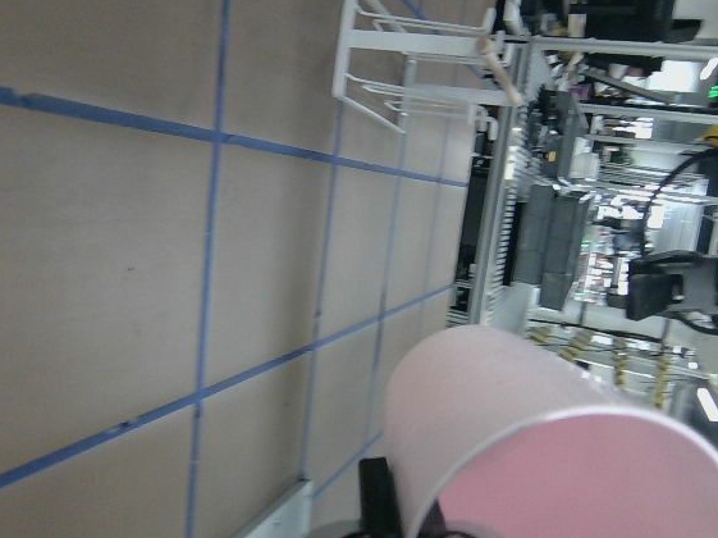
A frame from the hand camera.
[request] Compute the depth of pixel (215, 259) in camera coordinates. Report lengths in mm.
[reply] 544 mm.
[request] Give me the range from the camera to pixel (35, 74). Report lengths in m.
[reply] 0.347 m.
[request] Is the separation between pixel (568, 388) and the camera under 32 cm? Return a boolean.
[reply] True
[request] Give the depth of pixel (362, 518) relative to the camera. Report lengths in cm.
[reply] 12.9 cm.
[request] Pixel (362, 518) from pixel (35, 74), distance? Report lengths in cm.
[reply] 33.6 cm.
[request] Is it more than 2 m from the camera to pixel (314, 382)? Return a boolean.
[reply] False
